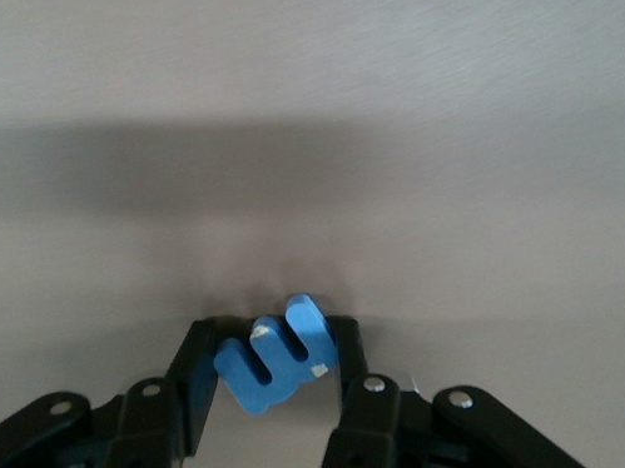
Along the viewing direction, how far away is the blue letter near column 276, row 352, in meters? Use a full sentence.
The blue letter near column 276, row 352 lies at roughly 0.144 meters from the camera.

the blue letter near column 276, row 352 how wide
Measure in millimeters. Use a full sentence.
From the image, the width of the blue letter near column 276, row 352 is estimated at 24 millimeters.

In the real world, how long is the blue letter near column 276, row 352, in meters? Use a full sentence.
At its longest, the blue letter near column 276, row 352 measures roughly 0.036 meters.

